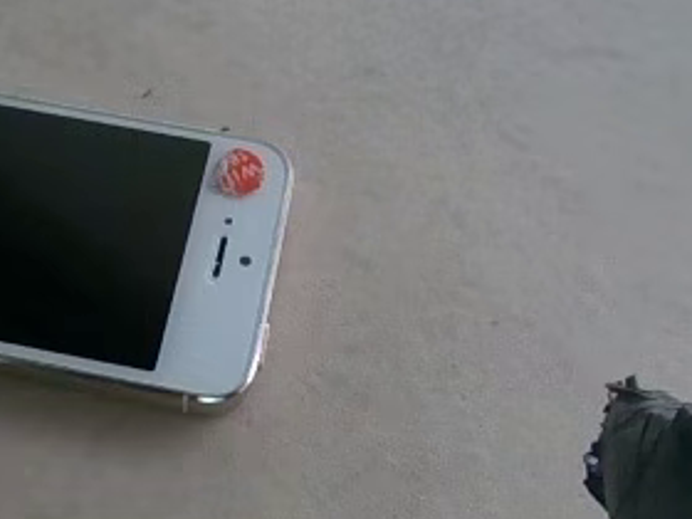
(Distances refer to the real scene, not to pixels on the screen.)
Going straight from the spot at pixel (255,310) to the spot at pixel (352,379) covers 2.1 centimetres.
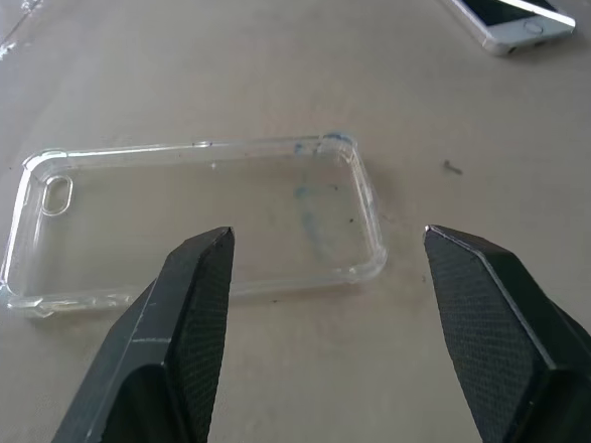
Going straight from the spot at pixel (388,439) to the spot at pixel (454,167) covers 10.9 centimetres.
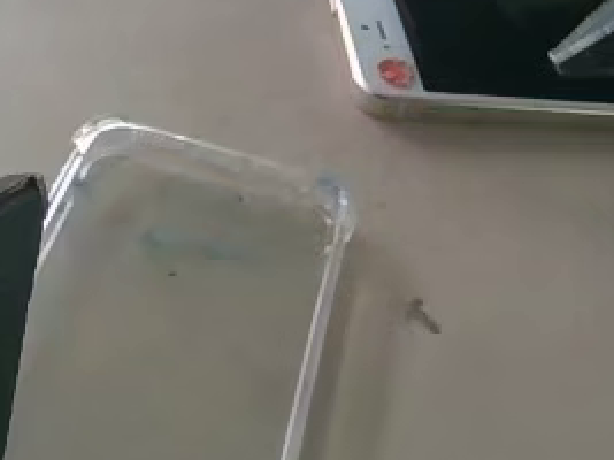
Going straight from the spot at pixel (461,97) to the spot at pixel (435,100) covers 0.7 centimetres.
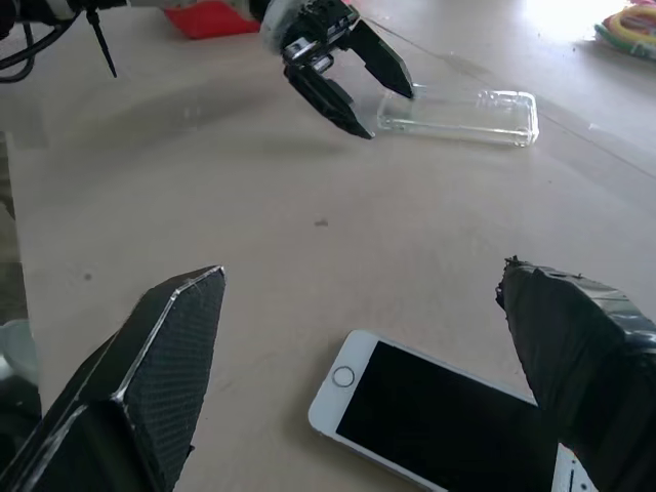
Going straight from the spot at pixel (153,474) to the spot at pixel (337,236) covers 20.1 centimetres.
